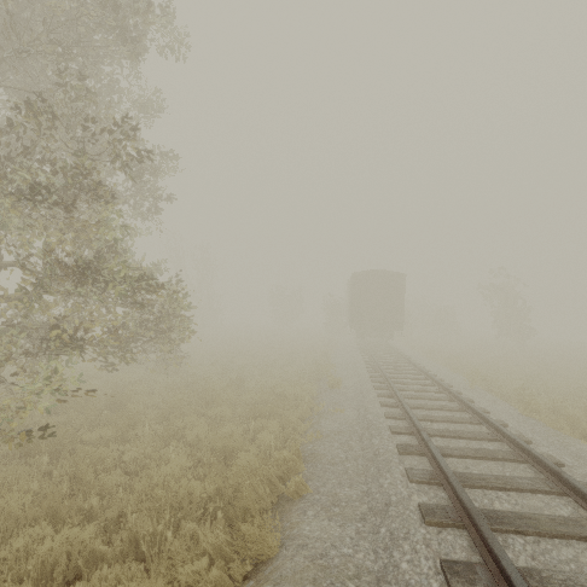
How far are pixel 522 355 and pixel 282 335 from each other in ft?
60.3

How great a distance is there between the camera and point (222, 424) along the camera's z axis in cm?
887

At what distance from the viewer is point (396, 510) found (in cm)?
432

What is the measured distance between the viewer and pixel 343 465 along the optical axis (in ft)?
19.3

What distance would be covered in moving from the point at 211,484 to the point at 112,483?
5.31 ft

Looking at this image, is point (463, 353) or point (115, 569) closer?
point (115, 569)

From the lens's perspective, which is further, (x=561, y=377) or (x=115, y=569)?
(x=561, y=377)

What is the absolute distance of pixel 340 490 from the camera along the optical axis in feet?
16.5

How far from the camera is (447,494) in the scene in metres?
4.58

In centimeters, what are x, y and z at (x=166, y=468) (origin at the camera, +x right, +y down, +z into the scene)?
(-187, 260, 557)

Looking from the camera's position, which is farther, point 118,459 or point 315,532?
point 118,459

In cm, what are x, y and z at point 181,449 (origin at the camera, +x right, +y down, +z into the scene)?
(-211, 300, 719)

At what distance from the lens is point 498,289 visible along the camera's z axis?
31616 millimetres

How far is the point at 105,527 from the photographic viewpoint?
4.76 metres

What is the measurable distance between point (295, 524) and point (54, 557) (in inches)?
99.5

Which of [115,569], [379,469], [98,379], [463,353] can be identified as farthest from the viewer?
[463,353]

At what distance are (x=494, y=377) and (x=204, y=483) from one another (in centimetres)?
1382

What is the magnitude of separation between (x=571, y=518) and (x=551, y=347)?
33.9m

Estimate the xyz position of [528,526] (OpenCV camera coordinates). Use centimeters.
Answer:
(252, 250, 391)

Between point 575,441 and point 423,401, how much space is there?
3.29 m

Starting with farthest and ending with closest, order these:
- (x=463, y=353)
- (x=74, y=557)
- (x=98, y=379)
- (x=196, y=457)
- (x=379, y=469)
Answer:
1. (x=463, y=353)
2. (x=98, y=379)
3. (x=196, y=457)
4. (x=379, y=469)
5. (x=74, y=557)

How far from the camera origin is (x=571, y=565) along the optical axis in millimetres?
3354

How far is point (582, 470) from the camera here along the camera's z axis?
5627mm
